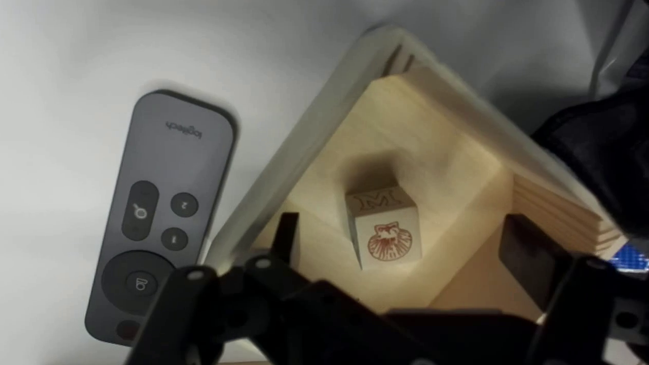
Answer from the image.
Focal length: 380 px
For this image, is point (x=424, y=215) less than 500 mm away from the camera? Yes.
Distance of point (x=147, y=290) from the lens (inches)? Roughly 7.8 in.
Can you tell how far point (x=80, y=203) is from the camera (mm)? It's roughly 185 mm from the lens.
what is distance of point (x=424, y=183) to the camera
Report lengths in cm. 20.3 cm.
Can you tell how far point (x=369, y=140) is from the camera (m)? Close to 0.192 m.
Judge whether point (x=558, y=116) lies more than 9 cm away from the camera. Yes.
